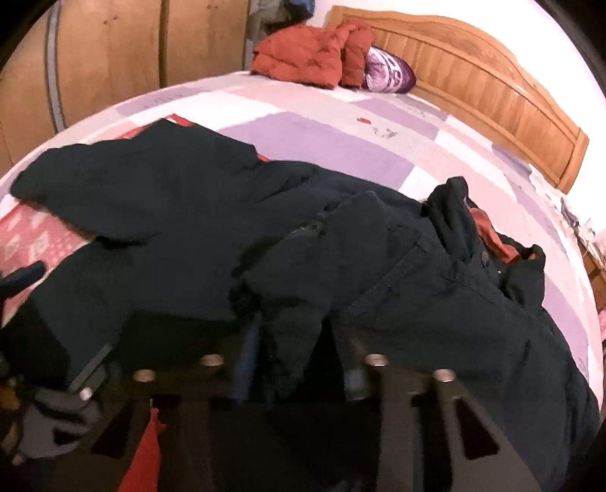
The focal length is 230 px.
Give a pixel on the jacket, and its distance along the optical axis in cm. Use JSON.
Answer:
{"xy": [292, 314], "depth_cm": 12.6}

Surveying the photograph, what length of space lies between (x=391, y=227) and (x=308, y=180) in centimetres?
10.1

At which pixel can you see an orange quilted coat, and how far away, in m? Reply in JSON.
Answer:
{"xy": [303, 61], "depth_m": 0.652}

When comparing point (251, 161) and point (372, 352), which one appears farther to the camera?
point (251, 161)

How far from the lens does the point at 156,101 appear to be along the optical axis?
1.547 ft

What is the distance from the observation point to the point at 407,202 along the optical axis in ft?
0.78

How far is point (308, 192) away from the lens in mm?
215

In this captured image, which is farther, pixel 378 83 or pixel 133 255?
pixel 378 83

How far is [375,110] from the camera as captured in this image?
24.02 inches

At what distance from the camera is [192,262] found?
0.15 m

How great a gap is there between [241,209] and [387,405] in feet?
0.58

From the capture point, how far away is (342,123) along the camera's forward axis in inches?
17.69

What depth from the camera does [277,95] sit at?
1.793 ft

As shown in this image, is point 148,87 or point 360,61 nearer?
point 360,61

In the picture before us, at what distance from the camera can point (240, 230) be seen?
0.18 meters

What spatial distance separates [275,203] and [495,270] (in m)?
0.25

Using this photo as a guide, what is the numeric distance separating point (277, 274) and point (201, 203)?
0.328 ft

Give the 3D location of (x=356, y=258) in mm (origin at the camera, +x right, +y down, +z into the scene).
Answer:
(40, 2, 152)

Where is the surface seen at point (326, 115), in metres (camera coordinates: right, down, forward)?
(0.069, -0.329, 0.474)
